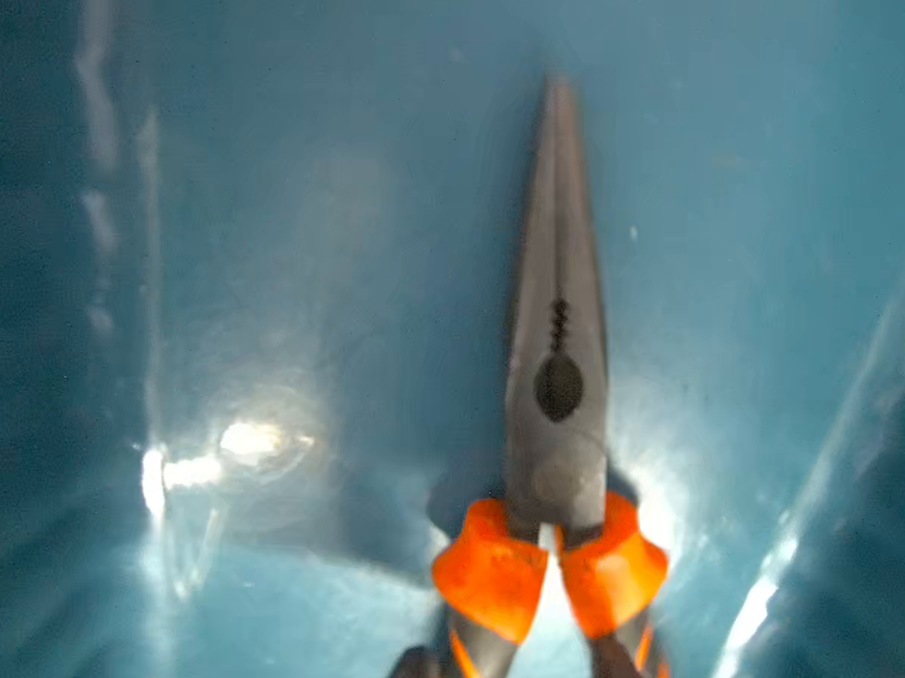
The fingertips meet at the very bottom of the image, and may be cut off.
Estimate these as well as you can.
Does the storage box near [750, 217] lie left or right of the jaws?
Right, judging by the image.
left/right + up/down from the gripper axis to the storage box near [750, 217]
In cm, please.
It's 4.1 centimeters right and 7.3 centimeters up in the gripper's frame.
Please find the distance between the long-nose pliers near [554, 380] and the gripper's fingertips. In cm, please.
5.4 centimeters away.
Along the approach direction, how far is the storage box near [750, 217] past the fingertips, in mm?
Something like 26 millimeters.
